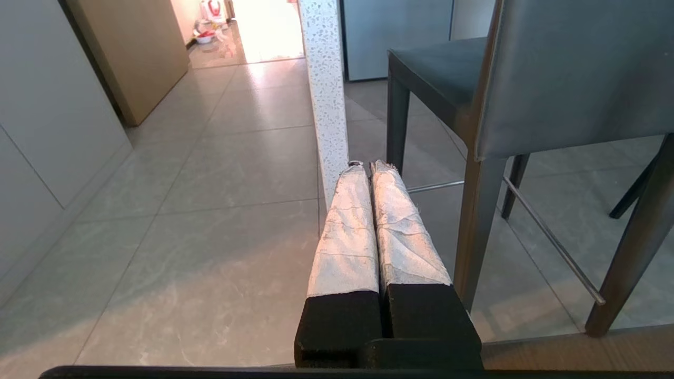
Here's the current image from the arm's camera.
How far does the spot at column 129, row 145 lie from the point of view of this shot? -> ~170 cm
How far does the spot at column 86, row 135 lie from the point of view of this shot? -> ~142 cm
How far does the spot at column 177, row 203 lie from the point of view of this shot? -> ~136 cm
